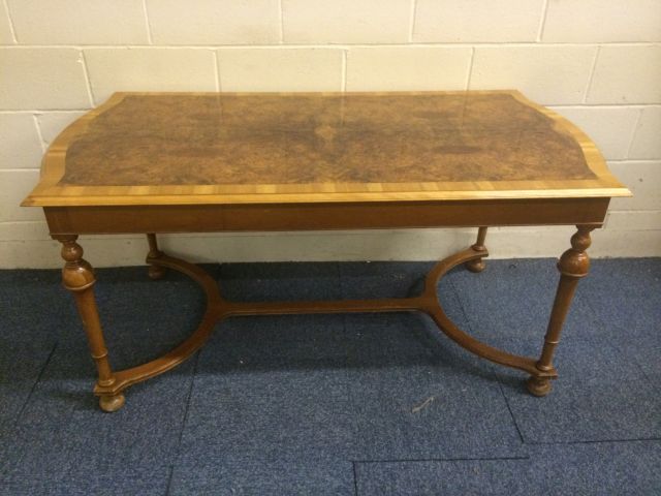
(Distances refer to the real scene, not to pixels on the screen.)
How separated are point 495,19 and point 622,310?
3.55 ft

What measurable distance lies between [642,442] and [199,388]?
121cm

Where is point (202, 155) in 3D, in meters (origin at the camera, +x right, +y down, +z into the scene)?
(-0.31, -0.22, 1.31)

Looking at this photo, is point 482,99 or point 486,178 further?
point 482,99

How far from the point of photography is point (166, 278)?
202cm

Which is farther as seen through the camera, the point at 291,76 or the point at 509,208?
the point at 291,76

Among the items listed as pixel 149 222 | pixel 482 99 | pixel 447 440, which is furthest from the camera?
pixel 482 99

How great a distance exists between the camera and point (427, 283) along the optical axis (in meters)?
1.89

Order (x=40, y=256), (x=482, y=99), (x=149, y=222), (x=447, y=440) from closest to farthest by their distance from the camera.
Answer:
(x=149, y=222) → (x=447, y=440) → (x=482, y=99) → (x=40, y=256)

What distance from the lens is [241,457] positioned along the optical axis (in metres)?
1.36

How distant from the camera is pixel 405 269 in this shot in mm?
2086

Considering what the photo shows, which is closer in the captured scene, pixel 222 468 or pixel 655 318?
pixel 222 468

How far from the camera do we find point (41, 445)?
1.38 meters

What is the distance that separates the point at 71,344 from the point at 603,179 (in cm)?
158

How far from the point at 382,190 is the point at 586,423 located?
888mm

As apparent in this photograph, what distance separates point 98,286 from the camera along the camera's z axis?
1.97 m

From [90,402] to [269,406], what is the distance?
50cm

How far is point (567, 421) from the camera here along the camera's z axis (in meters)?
1.49

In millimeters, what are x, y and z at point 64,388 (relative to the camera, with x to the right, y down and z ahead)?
(-762, 401, 1557)

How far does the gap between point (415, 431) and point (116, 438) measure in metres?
0.78

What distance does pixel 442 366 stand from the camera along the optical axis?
5.44 ft

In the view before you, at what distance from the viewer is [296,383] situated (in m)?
1.58

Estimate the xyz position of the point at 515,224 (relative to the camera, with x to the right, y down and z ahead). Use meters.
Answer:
(0.44, -0.05, 1.27)
